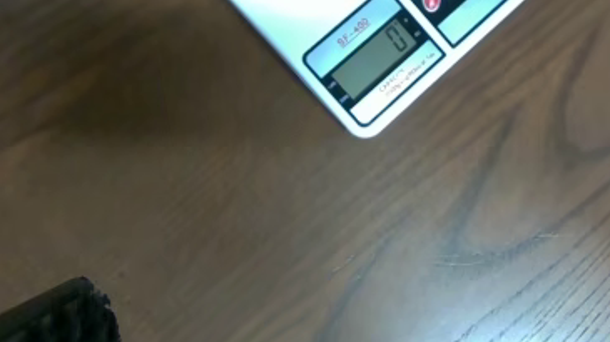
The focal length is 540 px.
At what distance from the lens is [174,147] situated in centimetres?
33.1

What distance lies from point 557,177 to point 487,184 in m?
0.04

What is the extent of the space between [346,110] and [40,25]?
191mm

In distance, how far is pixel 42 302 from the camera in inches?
3.47

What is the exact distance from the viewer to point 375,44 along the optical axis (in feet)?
1.02

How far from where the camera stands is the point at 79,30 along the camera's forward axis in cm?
33.8

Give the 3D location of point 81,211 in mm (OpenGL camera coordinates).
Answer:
(-126, -22, -331)

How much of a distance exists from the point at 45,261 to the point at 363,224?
0.590 feet

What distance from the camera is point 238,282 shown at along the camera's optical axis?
32.4 cm

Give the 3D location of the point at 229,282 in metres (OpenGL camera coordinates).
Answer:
(-0.041, -0.063, -0.324)

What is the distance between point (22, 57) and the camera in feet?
1.11

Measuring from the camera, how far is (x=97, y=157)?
332 mm

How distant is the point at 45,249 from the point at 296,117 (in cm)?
15.9

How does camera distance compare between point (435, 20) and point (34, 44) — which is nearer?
point (435, 20)

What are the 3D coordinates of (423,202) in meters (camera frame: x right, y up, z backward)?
(0.072, -0.019, -0.322)

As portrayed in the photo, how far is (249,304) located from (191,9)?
0.589 feet

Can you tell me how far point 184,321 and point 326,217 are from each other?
0.322ft

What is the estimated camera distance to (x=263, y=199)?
1.072ft

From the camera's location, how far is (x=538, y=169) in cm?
32.0

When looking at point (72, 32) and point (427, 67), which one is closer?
point (427, 67)
